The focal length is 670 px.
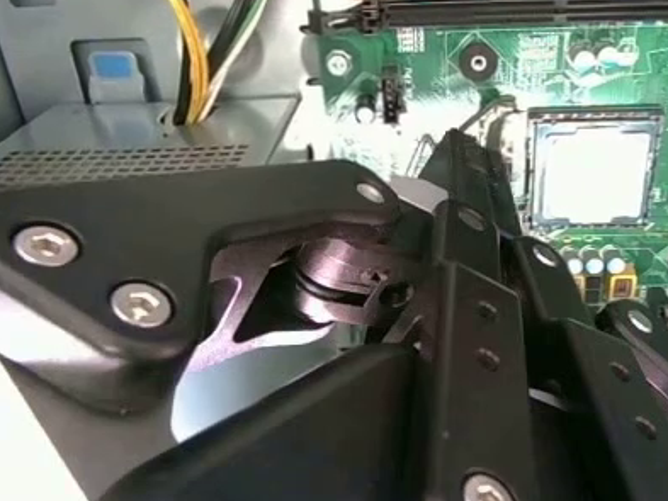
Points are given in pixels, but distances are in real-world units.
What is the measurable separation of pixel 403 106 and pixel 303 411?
15.5 centimetres

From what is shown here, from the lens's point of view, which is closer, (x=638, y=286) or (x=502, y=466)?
(x=502, y=466)

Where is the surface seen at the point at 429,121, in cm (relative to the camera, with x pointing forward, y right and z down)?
(21.7, 3.1, -4.2)

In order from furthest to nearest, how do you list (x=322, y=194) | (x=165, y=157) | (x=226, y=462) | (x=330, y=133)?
1. (x=330, y=133)
2. (x=165, y=157)
3. (x=322, y=194)
4. (x=226, y=462)

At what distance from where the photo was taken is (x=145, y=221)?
88mm

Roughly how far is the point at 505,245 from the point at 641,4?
0.349ft

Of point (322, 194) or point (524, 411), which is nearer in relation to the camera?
point (524, 411)

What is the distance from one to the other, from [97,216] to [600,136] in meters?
0.169

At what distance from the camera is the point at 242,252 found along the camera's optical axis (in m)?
0.097

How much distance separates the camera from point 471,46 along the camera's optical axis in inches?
7.96

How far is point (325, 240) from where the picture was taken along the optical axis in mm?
114

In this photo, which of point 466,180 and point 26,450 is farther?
point 466,180

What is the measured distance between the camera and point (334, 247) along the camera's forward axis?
0.377ft

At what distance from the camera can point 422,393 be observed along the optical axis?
0.080 meters

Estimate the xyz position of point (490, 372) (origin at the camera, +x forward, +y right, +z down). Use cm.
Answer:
(8.2, 1.9, 1.5)

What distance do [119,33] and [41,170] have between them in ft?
0.195

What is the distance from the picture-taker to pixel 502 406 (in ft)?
0.254

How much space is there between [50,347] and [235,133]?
141 mm

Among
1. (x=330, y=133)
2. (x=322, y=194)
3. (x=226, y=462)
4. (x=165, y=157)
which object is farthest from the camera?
(x=330, y=133)

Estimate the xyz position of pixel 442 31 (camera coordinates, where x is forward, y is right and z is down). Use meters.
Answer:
(0.201, 0.033, -0.067)

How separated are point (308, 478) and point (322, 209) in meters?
0.048

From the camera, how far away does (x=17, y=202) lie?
8.2 cm

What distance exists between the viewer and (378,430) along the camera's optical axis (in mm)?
77
